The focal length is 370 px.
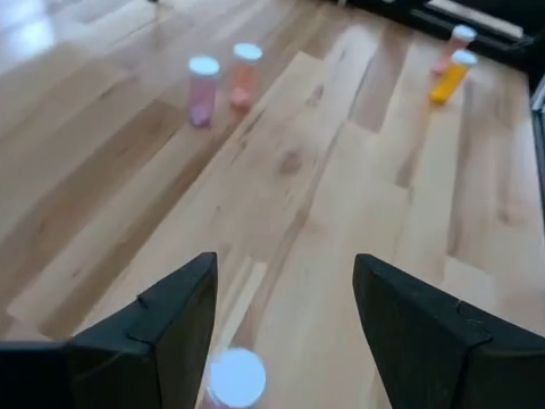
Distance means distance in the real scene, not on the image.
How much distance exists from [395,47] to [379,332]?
1.808ft

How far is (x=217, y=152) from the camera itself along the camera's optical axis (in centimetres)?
33.8

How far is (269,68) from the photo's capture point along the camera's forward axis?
44.2 centimetres

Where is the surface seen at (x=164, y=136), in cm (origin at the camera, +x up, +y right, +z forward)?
(6.2, -10.0, 33.5)

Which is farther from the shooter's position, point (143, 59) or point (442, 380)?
point (143, 59)

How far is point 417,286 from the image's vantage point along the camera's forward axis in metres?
0.083

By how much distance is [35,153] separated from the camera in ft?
0.958

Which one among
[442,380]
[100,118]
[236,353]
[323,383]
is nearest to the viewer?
[442,380]

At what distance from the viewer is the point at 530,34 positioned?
0.606 metres

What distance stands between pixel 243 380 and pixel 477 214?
0.299 m

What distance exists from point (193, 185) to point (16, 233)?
132mm

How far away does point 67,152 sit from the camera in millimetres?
300

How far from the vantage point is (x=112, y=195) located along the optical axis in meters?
0.285

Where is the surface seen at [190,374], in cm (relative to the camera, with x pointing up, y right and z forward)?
(-3.5, -1.7, 7.6)

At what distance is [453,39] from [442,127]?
0.467 ft

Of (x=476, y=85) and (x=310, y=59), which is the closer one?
(x=310, y=59)

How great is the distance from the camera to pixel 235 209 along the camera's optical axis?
0.303 m
